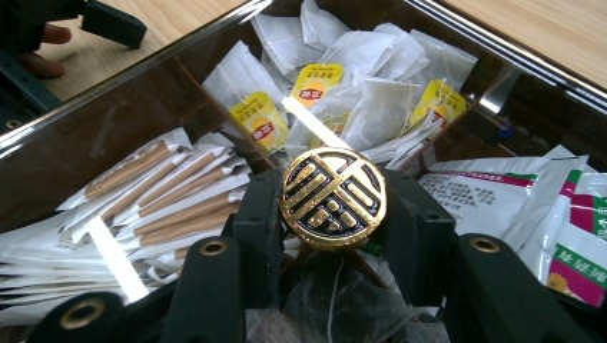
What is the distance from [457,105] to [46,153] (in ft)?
0.706

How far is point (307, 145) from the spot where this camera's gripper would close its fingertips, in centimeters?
4.0

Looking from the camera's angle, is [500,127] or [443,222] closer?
[443,222]

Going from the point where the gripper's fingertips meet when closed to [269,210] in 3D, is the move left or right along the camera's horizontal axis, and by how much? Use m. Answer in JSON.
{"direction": "left", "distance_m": 0.017}

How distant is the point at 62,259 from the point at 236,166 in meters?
0.084

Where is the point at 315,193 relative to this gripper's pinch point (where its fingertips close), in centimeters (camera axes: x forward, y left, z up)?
(-2.1, 0.5, 0.2)

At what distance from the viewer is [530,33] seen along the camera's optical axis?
0.236 metres

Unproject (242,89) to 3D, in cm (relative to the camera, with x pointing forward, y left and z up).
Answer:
(17.1, 3.3, 4.6)

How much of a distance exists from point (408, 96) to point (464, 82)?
0.041 m

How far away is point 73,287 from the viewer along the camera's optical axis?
0.393 ft

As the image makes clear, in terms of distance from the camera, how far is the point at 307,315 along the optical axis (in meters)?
0.106

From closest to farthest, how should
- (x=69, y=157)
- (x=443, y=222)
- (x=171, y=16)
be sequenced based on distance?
(x=443, y=222) → (x=69, y=157) → (x=171, y=16)

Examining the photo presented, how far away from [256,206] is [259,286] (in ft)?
0.064

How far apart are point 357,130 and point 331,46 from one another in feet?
0.203

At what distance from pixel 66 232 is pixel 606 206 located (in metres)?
0.233

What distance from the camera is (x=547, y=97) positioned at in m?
0.147

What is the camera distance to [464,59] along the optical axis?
0.538ft

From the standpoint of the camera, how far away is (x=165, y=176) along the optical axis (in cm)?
15.6

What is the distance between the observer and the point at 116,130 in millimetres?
171

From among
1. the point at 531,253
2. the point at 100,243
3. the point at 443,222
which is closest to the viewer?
the point at 443,222

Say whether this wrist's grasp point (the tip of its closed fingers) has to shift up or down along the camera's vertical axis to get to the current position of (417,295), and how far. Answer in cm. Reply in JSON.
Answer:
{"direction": "down", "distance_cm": 2.2}

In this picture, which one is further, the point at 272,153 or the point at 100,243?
the point at 272,153

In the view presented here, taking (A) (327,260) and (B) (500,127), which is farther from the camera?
(B) (500,127)

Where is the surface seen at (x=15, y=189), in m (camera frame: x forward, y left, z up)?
(0.147, 0.137, -0.008)

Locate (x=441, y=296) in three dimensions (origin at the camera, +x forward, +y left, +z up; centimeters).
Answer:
(7.5, -3.4, -3.0)

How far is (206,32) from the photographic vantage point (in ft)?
0.554

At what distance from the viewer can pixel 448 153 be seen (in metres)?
0.175
